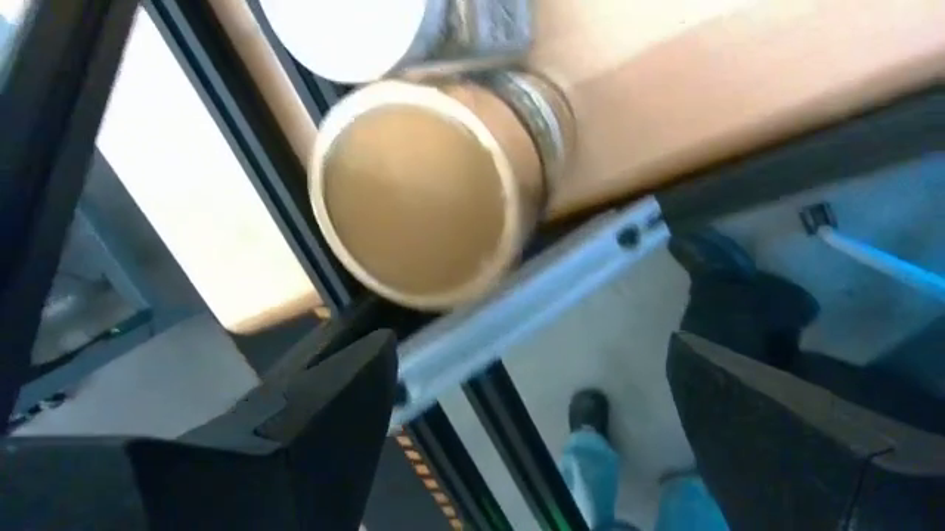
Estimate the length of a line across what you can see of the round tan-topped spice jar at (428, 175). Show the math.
True size ≈ 6.0 cm
Opposite edges: (426, 309), (430, 86)
Size in the image = √((430 - 426)² + (309 - 86)²) = 223 px
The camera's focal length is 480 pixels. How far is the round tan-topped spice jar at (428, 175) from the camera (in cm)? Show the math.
Distance = focal length · true size / size in the image = 480 · 6.0 / 223 = 12.9 cm
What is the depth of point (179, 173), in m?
0.292
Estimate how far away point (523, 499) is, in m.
0.298
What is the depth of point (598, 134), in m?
0.206
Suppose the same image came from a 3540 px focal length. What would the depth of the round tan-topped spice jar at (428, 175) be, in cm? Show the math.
Distance = focal length · true size / size in the image = 3540 · 6.0 / 223 = 95.2 cm
